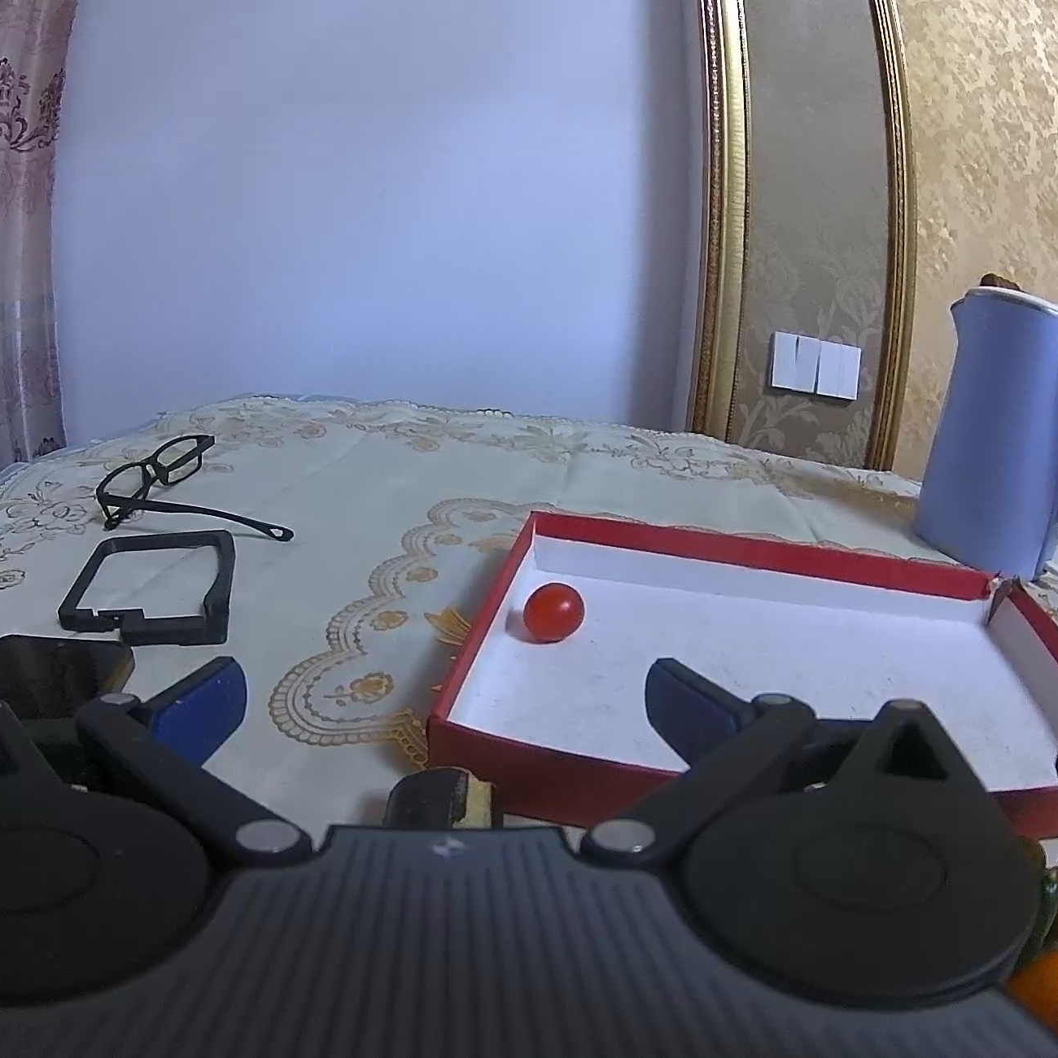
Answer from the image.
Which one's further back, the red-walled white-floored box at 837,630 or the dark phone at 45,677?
The red-walled white-floored box

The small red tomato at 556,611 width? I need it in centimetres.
2.8 cm

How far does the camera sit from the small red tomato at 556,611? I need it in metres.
0.267 m

